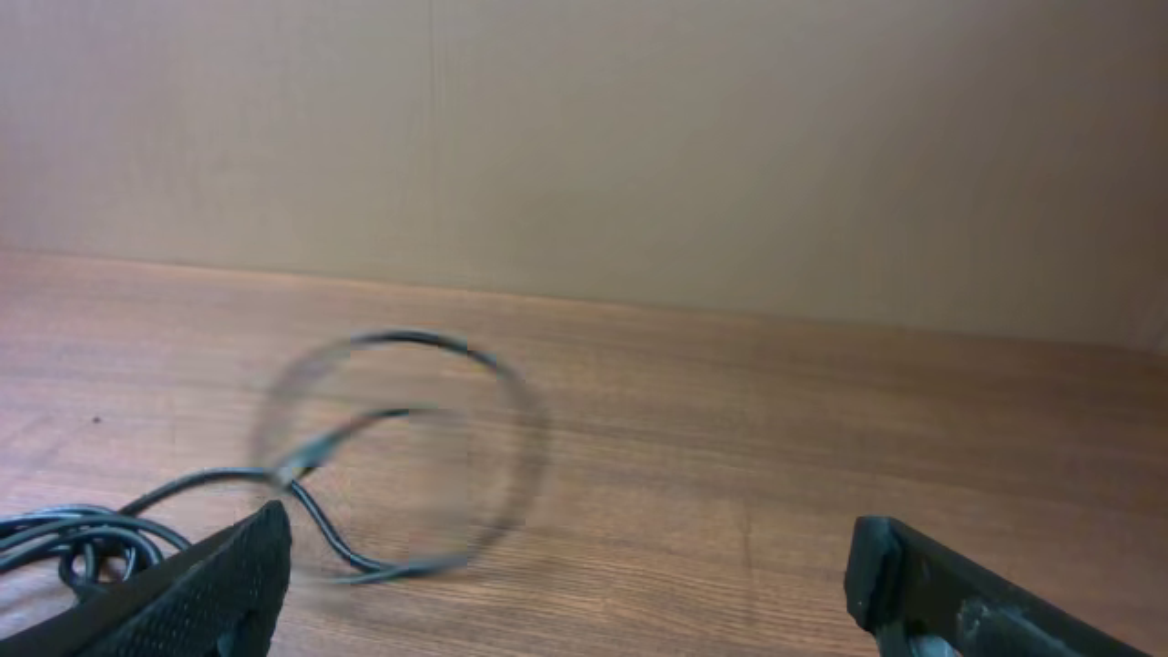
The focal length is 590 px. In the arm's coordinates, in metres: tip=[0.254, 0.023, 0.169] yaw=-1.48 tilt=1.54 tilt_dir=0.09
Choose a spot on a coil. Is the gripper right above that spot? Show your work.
Coil: pixel (53, 537)
Spot straight below the gripper: below the image
Error right in the image ≈ -0.261 m
Error up in the image ≈ 0.150 m
Image right, in the arm's axes = (cos(yaw), sin(yaw)) = (cos(-1.48), sin(-1.48)) = (0.091, -0.996)
Image up, in the arm's axes = (-sin(yaw), cos(yaw)) = (0.996, 0.091)
Move = error right × image right + error up × image up = -0.261 × (0.091, -0.996) + 0.150 × (0.996, 0.091) = (0.126, 0.274) m
Goal = tip + move = (0.254, 0.023) + (0.126, 0.274) = (0.380, 0.297) m
Distance to move = √(0.126² + 0.274²) = 0.302 m
Lined up (within 0.02 m)? 0.302 ≥ 0.02, so no
